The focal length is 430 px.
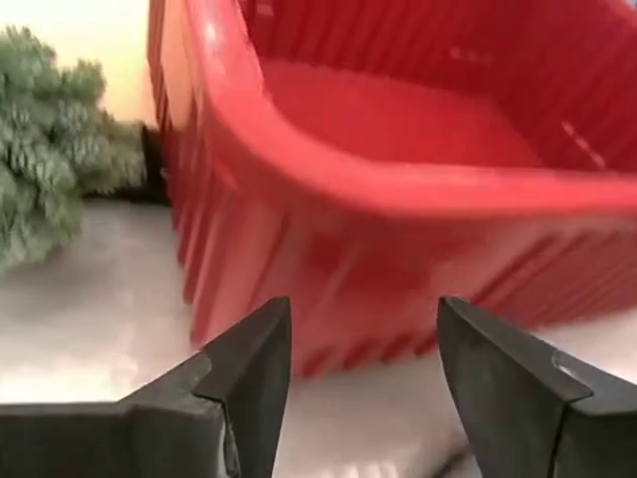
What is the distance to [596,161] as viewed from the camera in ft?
1.826

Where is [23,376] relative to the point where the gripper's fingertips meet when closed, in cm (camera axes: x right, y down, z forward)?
(-18.3, 6.0, 14.0)

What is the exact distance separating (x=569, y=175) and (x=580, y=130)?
6.1 cm

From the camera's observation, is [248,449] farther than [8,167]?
No

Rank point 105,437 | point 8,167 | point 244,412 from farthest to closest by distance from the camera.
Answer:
point 8,167 > point 244,412 > point 105,437

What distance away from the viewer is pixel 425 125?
1.850ft

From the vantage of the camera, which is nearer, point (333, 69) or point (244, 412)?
point (244, 412)

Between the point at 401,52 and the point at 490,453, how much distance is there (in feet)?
1.913

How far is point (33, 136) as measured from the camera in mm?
213

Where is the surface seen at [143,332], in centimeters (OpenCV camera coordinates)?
(-11.6, 6.2, 28.6)

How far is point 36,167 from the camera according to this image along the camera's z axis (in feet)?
0.687

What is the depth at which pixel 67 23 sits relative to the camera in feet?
1.581

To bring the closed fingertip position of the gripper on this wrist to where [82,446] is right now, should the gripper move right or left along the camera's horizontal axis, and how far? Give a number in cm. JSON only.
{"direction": "left", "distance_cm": 3.2}

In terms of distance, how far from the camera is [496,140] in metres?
0.615

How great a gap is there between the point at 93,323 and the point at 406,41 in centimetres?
50.3

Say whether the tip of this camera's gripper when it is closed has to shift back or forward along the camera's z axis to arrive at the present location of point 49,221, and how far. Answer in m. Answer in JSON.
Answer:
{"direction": "forward", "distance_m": 0.113}

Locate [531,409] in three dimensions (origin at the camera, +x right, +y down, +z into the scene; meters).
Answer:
(0.033, 0.026, 0.065)

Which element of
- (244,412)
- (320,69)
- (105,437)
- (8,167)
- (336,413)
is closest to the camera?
(105,437)

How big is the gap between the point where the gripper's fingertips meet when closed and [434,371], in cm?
26.5

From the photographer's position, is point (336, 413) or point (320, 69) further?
point (320, 69)

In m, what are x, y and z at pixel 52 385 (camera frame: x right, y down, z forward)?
(-0.156, 0.086, 0.251)

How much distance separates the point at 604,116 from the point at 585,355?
1.037 ft

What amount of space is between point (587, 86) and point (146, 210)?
56.6 centimetres

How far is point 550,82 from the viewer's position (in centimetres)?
60.2

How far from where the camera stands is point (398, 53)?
22.78 inches

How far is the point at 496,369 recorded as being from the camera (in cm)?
7.5

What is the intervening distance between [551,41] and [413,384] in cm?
53.4
